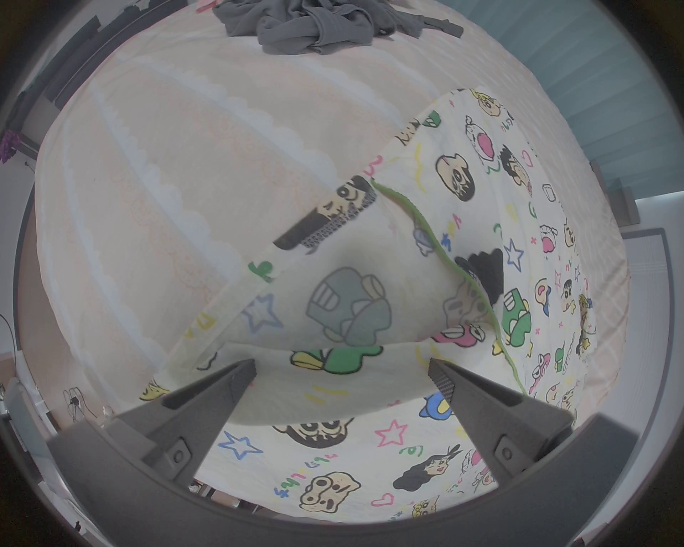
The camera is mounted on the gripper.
Q1. Using depth, how far is the spot at (261, 433) from the spot at (253, 349)? (in mm)
A1. 57

Q2. What's farther from the viewpoint: the spot at (253, 349) or the spot at (485, 229)?
A2. spot at (485, 229)

Q3. From the camera, how far is the spot at (331, 429)? (in mm)
A3. 91

Q4. In the actual world, the spot at (175, 314) is how far from the spot at (368, 344)? (in mm)
A4. 112

Q5. Please report the distance between the lens and the spot at (368, 344). (in mm)
A5. 100

Q6. For the log: distance between the spot at (317, 243) and the spot at (331, 429)? (in mm)
A6. 110

